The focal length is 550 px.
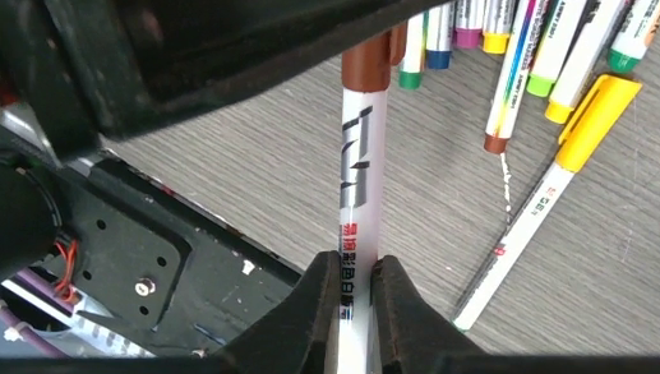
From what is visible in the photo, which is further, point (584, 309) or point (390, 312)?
point (584, 309)

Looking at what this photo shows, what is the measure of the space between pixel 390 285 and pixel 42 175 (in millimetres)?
263

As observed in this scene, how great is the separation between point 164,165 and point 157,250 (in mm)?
49

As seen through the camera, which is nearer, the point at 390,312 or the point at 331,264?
the point at 390,312

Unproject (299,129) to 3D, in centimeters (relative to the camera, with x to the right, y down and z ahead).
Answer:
(-1.4, -2.7, 26.2)

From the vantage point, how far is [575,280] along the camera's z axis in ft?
0.803

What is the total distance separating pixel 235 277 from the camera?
308 millimetres

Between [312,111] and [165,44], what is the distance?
0.623 ft

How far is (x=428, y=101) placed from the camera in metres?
0.237

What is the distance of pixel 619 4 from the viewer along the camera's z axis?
0.627 ft

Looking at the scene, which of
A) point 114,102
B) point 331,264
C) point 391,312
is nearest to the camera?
point 114,102

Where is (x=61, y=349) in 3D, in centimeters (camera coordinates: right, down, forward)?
(-17.8, 10.8, 37.7)

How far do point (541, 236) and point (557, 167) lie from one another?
0.120 feet

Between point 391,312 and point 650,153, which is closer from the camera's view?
point 391,312

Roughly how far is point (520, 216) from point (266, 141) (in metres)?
0.124

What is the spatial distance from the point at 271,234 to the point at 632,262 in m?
0.173

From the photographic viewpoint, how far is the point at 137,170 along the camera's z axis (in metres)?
0.307

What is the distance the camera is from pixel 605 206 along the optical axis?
22.8 centimetres

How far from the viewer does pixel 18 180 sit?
30.3 cm

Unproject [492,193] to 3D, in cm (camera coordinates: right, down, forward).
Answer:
(7.3, 0.3, 24.3)

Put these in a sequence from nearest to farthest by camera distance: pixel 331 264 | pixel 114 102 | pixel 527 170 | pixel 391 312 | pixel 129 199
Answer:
1. pixel 114 102
2. pixel 391 312
3. pixel 331 264
4. pixel 527 170
5. pixel 129 199

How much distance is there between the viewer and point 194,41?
0.230ft

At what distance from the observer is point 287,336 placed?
0.287ft
